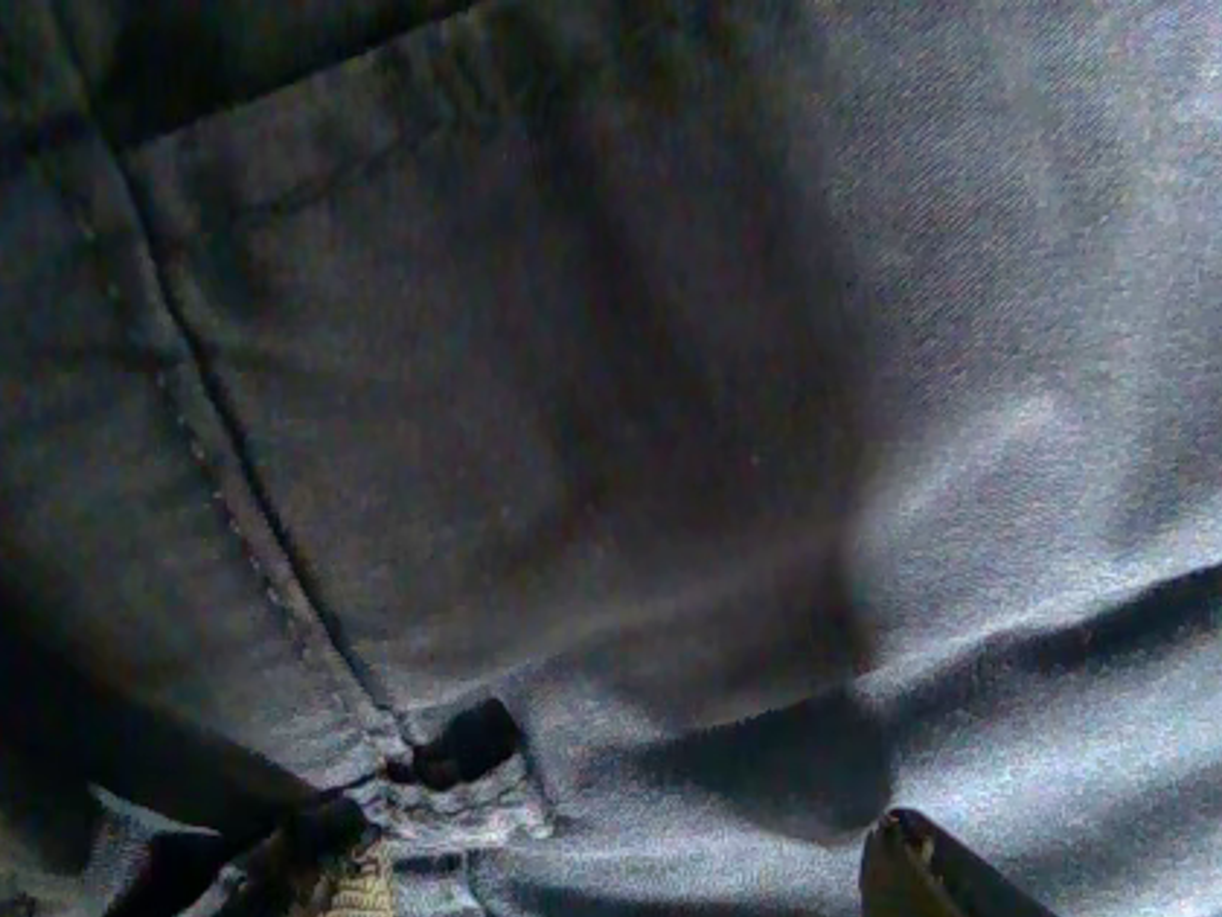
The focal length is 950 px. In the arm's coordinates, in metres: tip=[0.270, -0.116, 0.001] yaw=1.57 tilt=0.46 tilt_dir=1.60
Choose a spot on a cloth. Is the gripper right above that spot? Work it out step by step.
Cloth: pixel (539, 376)
Going straight down, the gripper lands at: (578, 799)
Error right in the picture ≈ -0.003 m
Error up in the picture ≈ 0.048 m
Picture right, in the arm's axes = (cos(yaw), sin(yaw)) = (cos(1.57), sin(1.57)) = (0.001, 1.000)
Picture up, in the arm's axes = (-sin(yaw), cos(yaw)) = (-1.000, 0.001)
Move = error right × picture right + error up × picture up = -0.003 × (0.001, 1.000) + 0.048 × (-1.000, 0.001) = (-0.048, -0.003) m
New position = tip + move = (0.270, -0.116) + (-0.048, -0.003) = (0.222, -0.119) m
Distance to move = √((-0.048)² + (-0.003)²) = 0.048 m
Lined up (within 0.02 m)? 0.048 ≥ 0.02, so no
